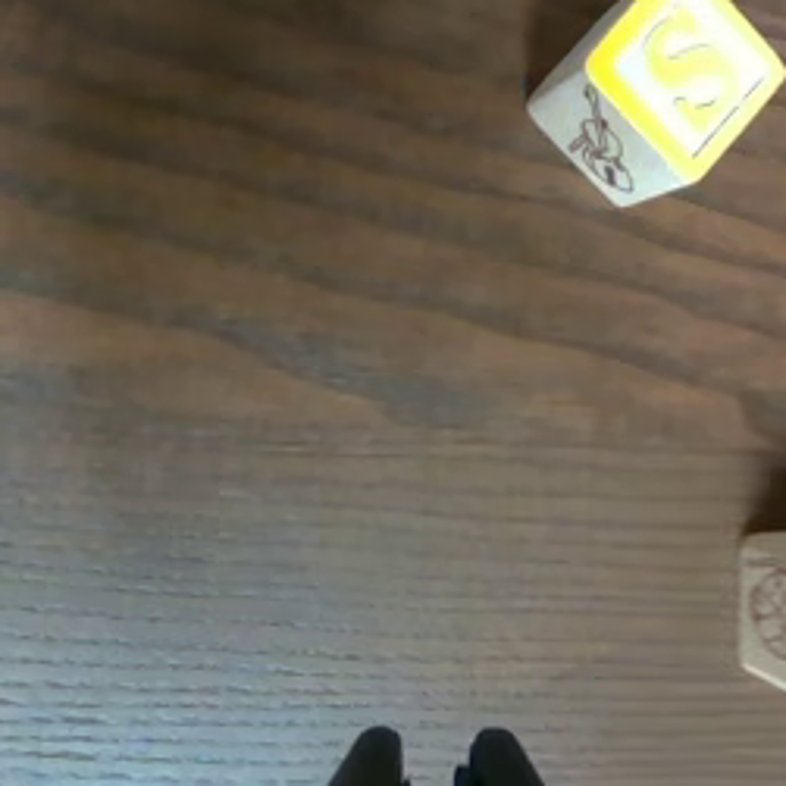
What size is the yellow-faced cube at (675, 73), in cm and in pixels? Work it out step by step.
True size ~ 3.9 cm
Endpoints: (582, 167), (737, 12)
Size in pixels = sqrt((737 - 582)**2 + (167 - 12)**2) = 219 px
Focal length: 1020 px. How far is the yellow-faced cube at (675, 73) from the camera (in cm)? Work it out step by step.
Depth = focal length * true size / size in pixels = 1020 * 3.9 / 219 = 18.2 cm
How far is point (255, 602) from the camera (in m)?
0.196
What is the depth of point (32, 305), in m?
0.183
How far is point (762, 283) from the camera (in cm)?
22.1
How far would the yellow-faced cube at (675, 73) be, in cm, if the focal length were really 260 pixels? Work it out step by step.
Depth = focal length * true size / size in pixels = 260 * 3.9 / 219 = 4.6 cm
